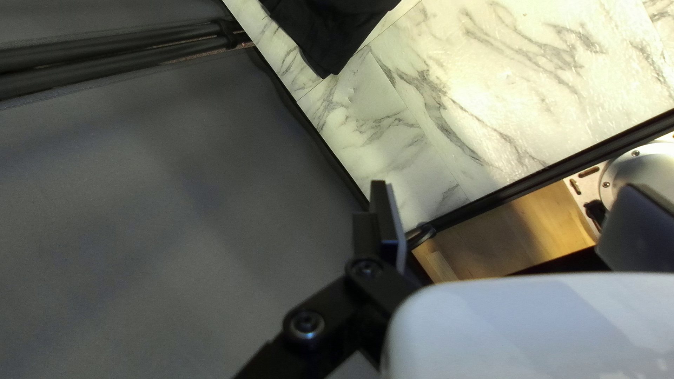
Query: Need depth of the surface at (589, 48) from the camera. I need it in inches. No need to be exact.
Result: 20 inches
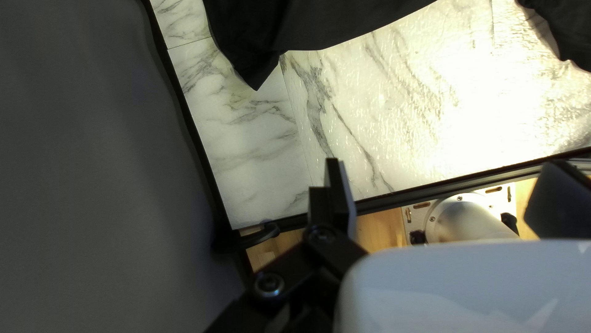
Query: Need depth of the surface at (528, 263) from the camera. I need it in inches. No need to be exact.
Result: 3 inches
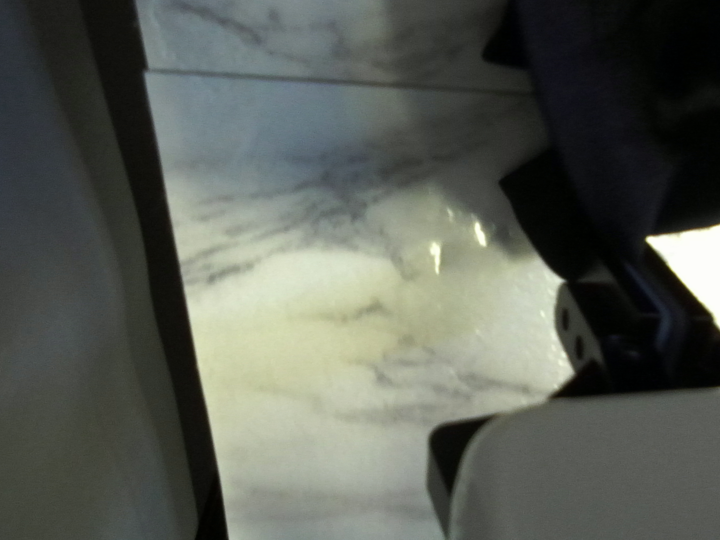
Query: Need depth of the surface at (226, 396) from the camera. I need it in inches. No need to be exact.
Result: 8 inches
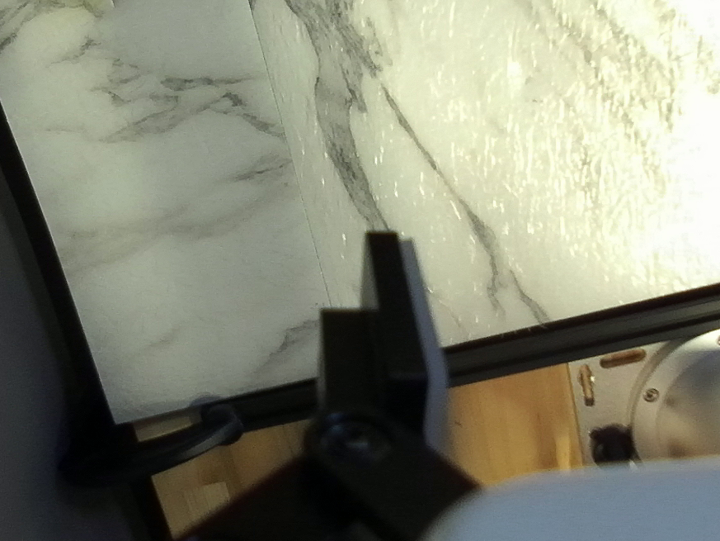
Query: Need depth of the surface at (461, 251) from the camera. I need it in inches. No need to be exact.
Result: 22 inches
